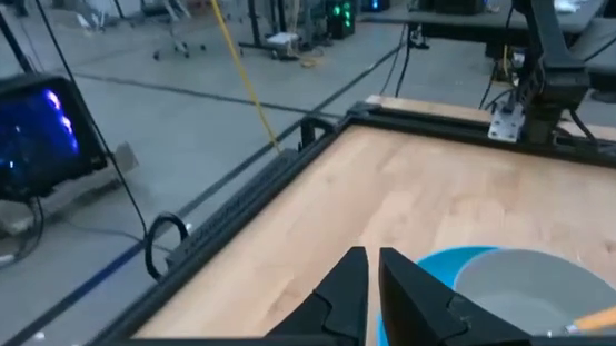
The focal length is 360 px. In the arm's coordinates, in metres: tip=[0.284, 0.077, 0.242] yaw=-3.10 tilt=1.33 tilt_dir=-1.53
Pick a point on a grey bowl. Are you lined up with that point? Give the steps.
Grey bowl: at (536, 289)
Where the gripper would land if lowered straight down: below the image
Gap right in the image ≈ 0.185 m
Gap up in the image ≈ 0.176 m
Image right, in the arm's axes = (cos(yaw), sin(yaw)) = (cos(-3.10), sin(-3.10)) = (-0.999, -0.042)
Image up, in the arm's axes = (-sin(yaw), cos(yaw)) = (0.042, -0.999)
Move = gap right × image right + gap up × image up = 0.185 × (-0.999, -0.042) + 0.176 × (0.042, -0.999) = (-0.177, -0.184) m
Target = tip + move = (0.284, 0.077) + (-0.177, -0.184) = (0.107, -0.107) m
Length of the move = √((-0.177)² + (-0.184)²) = 0.255 m
Lined up (within 0.02 m)? 0.255 ≥ 0.02, so no
